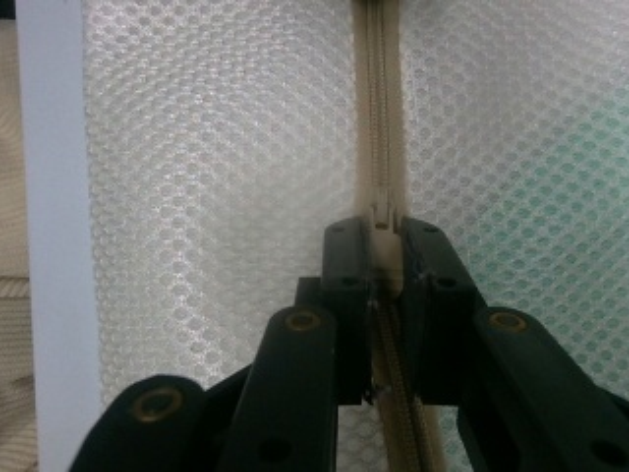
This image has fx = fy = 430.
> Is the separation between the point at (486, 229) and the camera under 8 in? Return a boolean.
true
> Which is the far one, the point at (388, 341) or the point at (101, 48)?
the point at (101, 48)
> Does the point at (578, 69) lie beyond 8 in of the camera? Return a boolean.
false
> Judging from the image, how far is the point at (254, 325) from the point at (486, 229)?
~2.6 in
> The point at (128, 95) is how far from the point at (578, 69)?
~4.9 in
